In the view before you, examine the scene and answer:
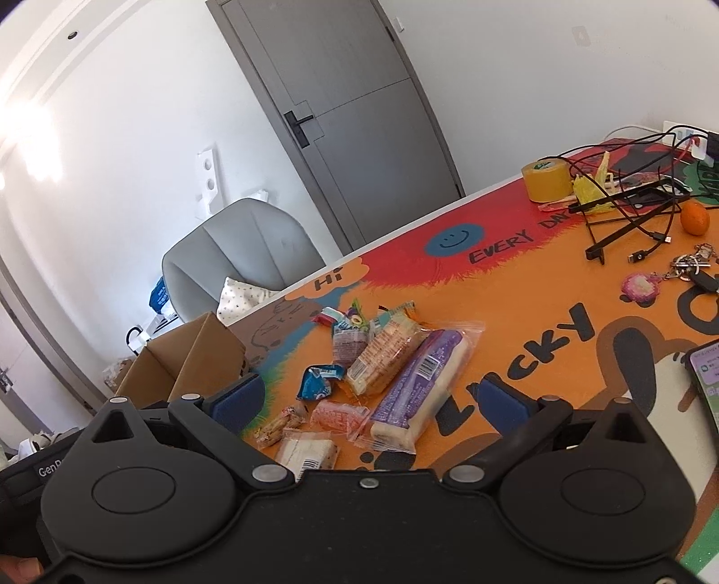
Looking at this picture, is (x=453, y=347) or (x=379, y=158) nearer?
(x=453, y=347)

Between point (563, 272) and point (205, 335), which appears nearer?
point (563, 272)

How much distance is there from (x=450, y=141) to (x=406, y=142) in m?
0.255

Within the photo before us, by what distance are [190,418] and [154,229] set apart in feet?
7.161

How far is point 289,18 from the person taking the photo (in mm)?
1341

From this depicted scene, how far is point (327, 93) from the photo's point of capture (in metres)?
1.602

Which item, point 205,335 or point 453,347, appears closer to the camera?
point 453,347

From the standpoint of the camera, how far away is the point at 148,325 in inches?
73.18

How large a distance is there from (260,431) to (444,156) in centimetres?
193.7

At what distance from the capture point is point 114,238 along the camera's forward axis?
1725mm

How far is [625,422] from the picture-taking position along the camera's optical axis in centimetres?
6.6

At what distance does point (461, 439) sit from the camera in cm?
23.1

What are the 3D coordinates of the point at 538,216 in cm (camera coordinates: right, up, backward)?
(24.2, 11.4, -42.9)

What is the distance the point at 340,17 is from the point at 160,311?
208.7 centimetres

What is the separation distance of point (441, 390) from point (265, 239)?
34.09 inches

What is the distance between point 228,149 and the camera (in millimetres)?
1650

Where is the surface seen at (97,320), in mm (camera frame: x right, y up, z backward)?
(-2106, -187, -1954)

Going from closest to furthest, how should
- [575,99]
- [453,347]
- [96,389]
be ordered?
[453,347] < [575,99] < [96,389]

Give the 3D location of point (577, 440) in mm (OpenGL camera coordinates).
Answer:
(58, -40, -74)

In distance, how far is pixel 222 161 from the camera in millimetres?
1674

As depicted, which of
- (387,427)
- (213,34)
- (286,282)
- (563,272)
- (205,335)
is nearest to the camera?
(387,427)

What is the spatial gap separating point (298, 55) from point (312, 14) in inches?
10.93

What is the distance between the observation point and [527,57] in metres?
0.729
